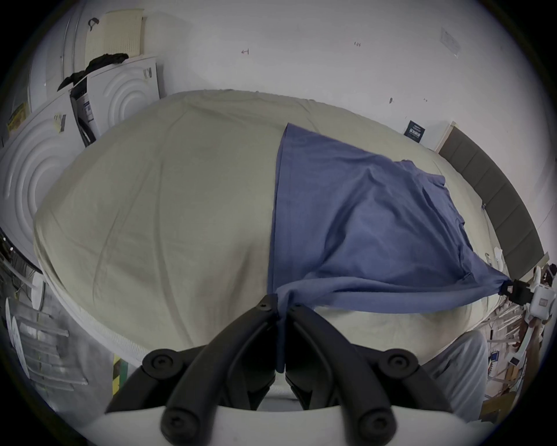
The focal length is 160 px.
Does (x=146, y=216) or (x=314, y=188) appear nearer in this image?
(x=146, y=216)

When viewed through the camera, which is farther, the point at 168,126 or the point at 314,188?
the point at 168,126

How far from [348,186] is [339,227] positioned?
0.10 meters

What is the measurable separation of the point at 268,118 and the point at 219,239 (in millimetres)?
431

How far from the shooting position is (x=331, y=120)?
1.787 ft

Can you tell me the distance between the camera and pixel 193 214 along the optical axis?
21.6 centimetres

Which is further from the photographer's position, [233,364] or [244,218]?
[244,218]

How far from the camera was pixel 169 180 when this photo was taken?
249mm

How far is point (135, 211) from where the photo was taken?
0.664 feet

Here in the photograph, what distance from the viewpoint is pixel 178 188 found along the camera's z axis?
241mm

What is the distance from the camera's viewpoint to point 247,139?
0.35 meters

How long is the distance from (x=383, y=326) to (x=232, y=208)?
26.5cm

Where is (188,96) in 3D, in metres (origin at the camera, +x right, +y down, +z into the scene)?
(-0.493, -0.695, 0.631)

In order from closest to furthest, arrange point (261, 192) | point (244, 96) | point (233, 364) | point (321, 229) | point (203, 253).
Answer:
point (233, 364) → point (203, 253) → point (321, 229) → point (261, 192) → point (244, 96)

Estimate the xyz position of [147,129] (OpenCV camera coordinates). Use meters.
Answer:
(-0.431, -0.311, 0.369)

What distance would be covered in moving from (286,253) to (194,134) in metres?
0.38

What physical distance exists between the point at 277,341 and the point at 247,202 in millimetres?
194

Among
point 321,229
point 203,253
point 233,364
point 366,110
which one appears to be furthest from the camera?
point 366,110

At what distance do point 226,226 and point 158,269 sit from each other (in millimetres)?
107

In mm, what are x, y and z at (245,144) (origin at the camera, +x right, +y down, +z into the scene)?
(-73, -175, 335)

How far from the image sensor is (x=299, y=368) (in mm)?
67

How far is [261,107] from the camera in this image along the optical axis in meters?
0.53

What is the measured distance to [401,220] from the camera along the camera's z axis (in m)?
0.23
